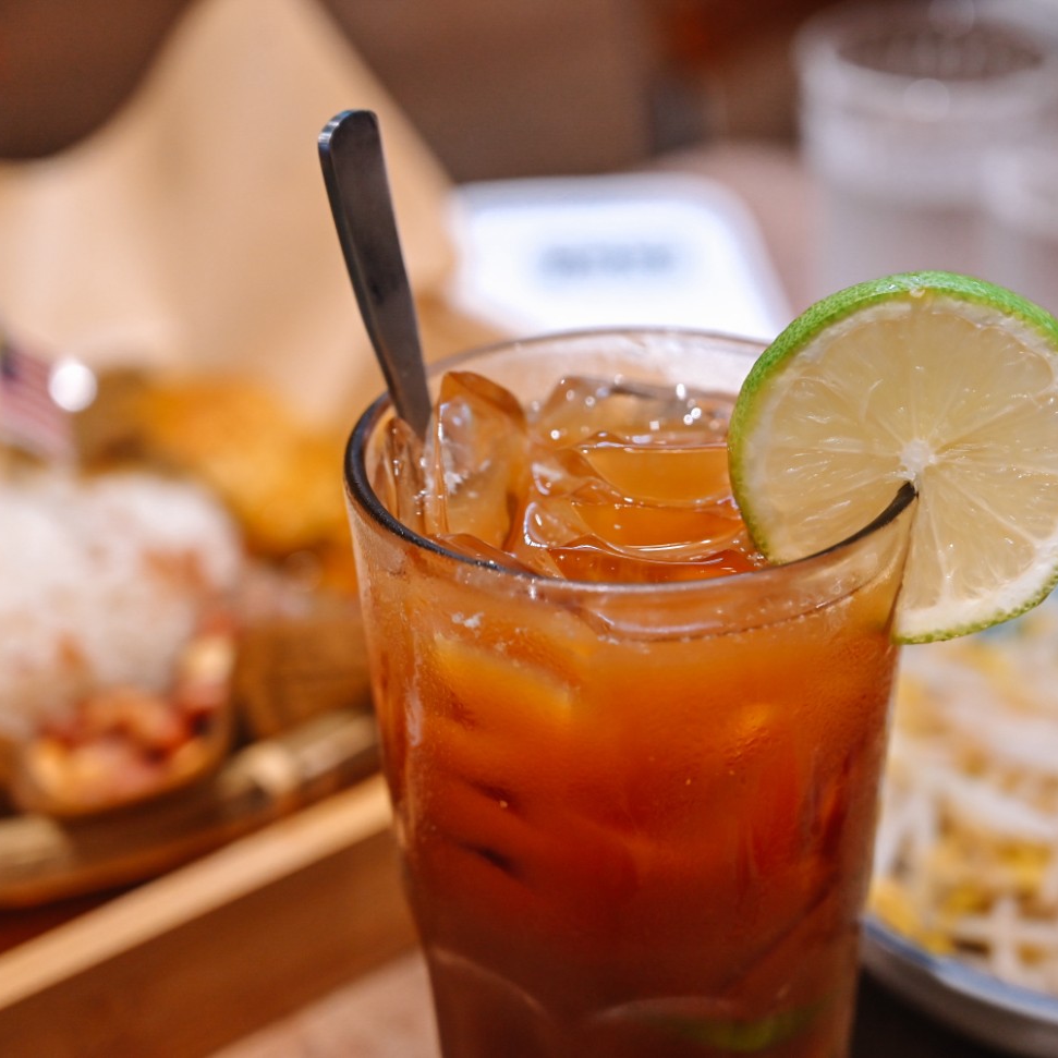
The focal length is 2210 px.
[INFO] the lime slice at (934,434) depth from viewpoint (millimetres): 328
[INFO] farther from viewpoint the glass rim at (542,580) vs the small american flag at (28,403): small american flag
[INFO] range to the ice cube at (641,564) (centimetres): 33
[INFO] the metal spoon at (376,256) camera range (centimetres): 34
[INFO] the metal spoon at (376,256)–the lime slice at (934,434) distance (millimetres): 89
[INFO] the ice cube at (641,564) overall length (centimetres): 3
